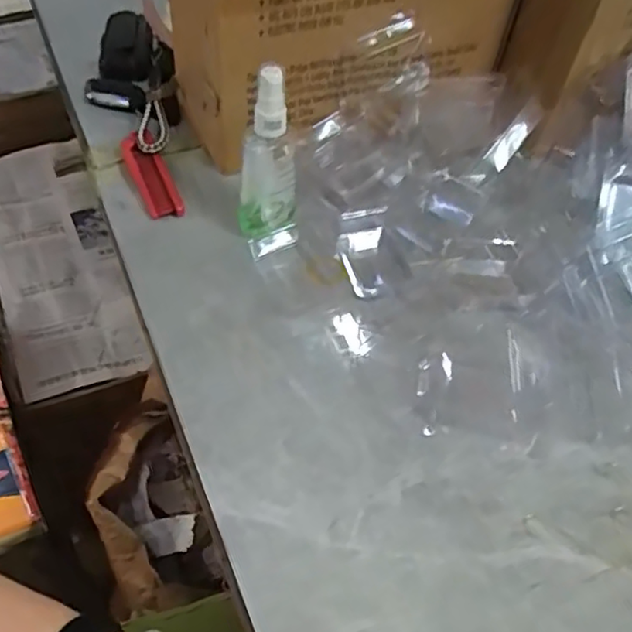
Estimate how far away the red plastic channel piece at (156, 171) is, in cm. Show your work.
Edge pixels: (130, 133), (171, 217)
Actual size ≈ 8.2 cm
Size in the image = √((171 − 130)² + (217 − 133)²) = 93 px
Focal length ≈ 620 px
Distance = focal length × actual size / size in the image = 620 × 8.2 / 93 = 54.7 cm
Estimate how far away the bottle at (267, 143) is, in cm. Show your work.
Edge pixels: (274, 64), (264, 241)
Actual size ≈ 13.3 cm
Size in the image = √((274 − 264)² + (241 − 64)²) = 177 px
Distance = focal length × actual size / size in the image = 620 × 13.3 / 177 = 46.6 cm
